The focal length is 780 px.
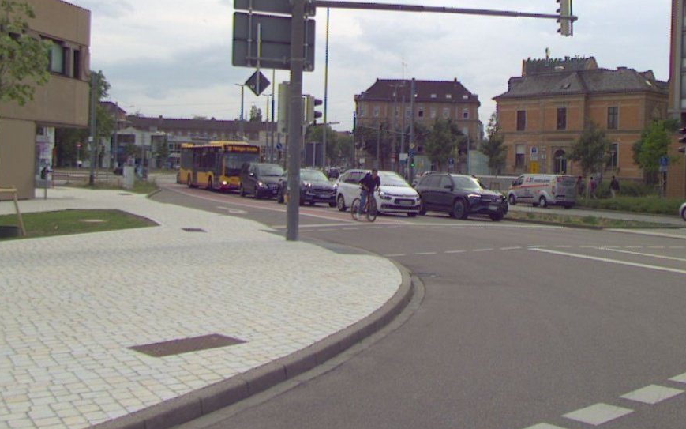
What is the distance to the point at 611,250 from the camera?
15.4 metres

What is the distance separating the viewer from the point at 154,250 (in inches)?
541

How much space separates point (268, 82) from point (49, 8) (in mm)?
16117

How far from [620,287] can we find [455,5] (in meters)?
10.1

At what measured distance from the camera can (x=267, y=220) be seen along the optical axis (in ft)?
75.6

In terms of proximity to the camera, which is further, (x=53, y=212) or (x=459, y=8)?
(x=53, y=212)

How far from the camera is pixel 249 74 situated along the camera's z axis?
17.1 m

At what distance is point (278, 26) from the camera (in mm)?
17273

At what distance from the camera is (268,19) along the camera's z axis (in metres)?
17.2

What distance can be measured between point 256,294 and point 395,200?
18974 mm

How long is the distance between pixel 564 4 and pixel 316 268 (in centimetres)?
1280

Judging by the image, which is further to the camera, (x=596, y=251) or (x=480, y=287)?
(x=596, y=251)

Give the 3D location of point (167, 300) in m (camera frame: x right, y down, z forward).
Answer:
(-1.94, 0.92, 8.75)

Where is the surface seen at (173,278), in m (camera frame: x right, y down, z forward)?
(-2.26, 0.82, 10.55)

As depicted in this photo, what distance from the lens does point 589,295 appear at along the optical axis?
9859 mm

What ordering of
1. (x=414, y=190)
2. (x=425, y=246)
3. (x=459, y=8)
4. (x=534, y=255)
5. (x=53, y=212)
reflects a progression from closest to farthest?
(x=534, y=255) → (x=425, y=246) → (x=459, y=8) → (x=53, y=212) → (x=414, y=190)

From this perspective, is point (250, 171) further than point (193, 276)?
Yes

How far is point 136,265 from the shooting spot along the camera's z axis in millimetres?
11870

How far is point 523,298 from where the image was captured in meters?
9.58

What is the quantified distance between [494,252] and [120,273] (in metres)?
7.16

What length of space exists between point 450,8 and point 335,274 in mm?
10051

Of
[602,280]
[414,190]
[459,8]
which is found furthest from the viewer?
[414,190]

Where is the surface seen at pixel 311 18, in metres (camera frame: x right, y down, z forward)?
(-0.71, -4.28, 17.54)
